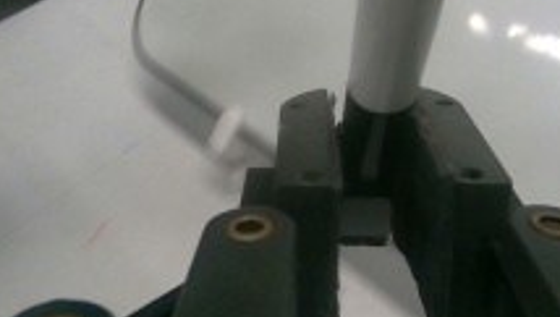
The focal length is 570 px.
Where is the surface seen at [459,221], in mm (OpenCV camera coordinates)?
(24, 8, 75)

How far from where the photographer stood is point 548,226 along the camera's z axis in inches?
2.78

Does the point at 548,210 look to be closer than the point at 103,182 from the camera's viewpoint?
Yes

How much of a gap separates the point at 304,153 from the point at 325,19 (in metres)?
0.15

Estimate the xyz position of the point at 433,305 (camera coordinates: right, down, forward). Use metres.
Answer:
(0.022, 0.020, 0.081)

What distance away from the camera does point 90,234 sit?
0.28m

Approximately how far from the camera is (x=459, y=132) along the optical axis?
0.09 m

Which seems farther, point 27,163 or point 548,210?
point 27,163

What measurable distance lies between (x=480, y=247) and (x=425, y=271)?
0.01m

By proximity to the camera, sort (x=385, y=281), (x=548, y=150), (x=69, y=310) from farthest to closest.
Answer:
1. (x=385, y=281)
2. (x=548, y=150)
3. (x=69, y=310)

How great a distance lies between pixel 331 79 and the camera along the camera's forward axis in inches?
8.55

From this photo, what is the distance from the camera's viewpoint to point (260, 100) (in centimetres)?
24.3

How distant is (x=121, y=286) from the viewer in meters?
0.25

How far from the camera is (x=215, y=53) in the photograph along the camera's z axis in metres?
0.27

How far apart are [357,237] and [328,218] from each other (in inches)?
1.07

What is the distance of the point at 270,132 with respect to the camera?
0.23 m

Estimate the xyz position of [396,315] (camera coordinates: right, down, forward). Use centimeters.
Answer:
(4.1, 5.5, 20.4)

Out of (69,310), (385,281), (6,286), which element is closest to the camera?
(69,310)

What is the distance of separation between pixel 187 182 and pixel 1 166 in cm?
12.5

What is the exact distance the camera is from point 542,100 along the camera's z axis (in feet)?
0.52

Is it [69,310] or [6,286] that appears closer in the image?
[69,310]

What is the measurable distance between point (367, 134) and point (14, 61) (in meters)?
0.39
